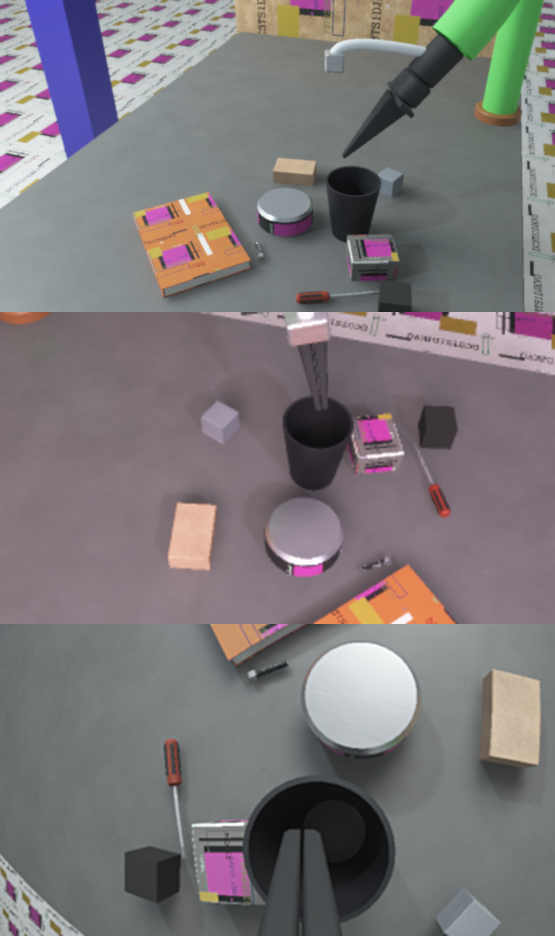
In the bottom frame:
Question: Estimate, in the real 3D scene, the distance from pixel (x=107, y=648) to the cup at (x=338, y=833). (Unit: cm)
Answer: Around 32.8 centimetres.

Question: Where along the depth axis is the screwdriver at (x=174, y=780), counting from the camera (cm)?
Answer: Around 26.6 centimetres.

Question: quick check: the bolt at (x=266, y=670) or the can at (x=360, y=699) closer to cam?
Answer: The can.

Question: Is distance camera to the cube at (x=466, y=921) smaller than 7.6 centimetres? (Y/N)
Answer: N.

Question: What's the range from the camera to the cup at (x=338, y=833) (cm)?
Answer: Around 23.5 centimetres.

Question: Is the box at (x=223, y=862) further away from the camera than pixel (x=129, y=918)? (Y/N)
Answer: N.

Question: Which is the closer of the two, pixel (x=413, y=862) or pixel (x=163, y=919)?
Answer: Pixel (x=413, y=862).

